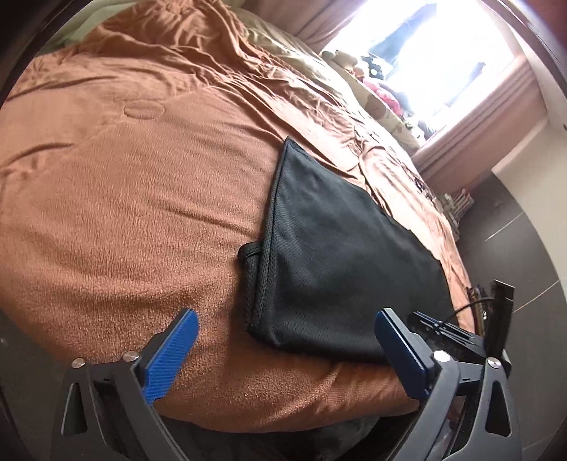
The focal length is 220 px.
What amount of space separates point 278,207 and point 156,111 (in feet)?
0.632

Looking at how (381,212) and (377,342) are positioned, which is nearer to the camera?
(377,342)

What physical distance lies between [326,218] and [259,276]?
0.129 meters

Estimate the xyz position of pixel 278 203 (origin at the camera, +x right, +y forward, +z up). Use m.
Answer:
(-0.007, 0.207, 0.039)

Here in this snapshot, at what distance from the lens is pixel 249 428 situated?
0.321ft

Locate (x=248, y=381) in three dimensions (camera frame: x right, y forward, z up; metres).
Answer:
(-0.022, 0.110, -0.082)

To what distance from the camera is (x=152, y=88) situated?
206 mm

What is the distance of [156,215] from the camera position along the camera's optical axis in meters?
0.133

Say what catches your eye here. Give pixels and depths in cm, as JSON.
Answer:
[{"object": "brown blanket", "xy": [124, 195], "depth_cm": 12.3}]

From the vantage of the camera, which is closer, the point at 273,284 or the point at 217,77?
the point at 273,284

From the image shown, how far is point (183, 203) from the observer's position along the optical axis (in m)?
0.153

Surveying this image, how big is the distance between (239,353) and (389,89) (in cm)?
206.7

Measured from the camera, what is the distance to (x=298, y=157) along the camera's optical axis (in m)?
0.283

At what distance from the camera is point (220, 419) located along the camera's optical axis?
0.091 metres

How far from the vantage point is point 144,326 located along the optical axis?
92mm

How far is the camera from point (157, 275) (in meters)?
0.111

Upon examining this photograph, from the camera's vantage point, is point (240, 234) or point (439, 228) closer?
point (240, 234)

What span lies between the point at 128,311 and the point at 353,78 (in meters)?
1.729
